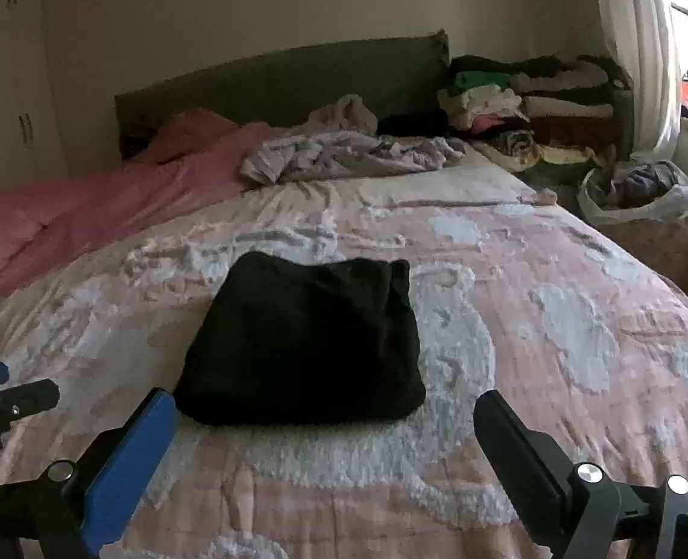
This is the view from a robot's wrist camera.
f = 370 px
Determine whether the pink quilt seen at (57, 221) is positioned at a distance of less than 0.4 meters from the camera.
no
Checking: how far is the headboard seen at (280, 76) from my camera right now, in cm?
193.6 centimeters
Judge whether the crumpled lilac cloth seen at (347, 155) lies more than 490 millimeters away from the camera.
yes
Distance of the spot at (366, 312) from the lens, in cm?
29.7 centimeters
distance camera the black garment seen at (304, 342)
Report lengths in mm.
288 millimeters
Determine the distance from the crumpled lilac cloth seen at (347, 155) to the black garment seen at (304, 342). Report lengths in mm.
923 millimeters
